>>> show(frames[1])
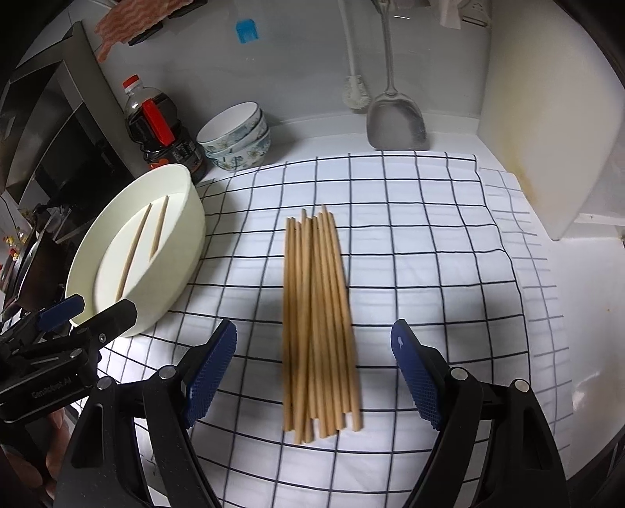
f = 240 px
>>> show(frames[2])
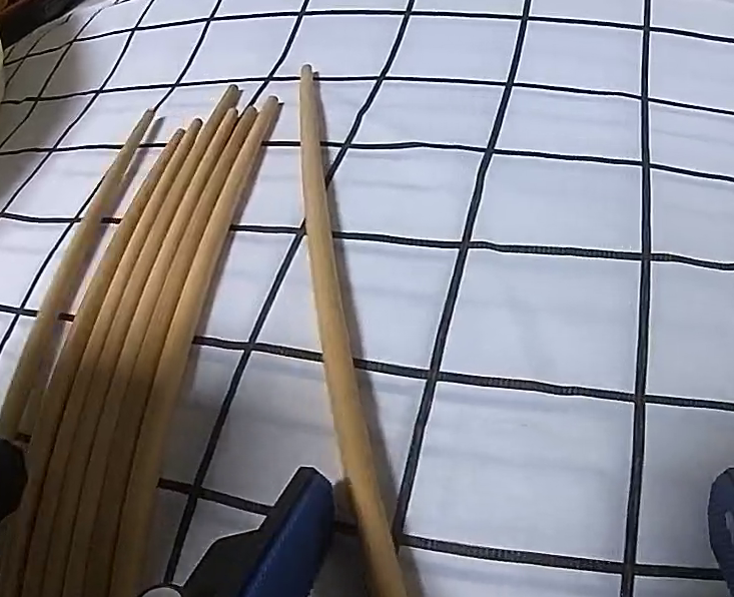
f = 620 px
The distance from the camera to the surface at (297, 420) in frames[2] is 0.139 m.
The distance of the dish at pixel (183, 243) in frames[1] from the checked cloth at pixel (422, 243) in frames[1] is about 0.266 m.
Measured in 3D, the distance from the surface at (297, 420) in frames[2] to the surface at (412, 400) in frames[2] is 0.027 m.
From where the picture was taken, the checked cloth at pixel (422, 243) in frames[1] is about 0.246 m away.
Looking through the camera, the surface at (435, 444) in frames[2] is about 0.129 m away.
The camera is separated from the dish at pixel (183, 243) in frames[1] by 0.243 m.
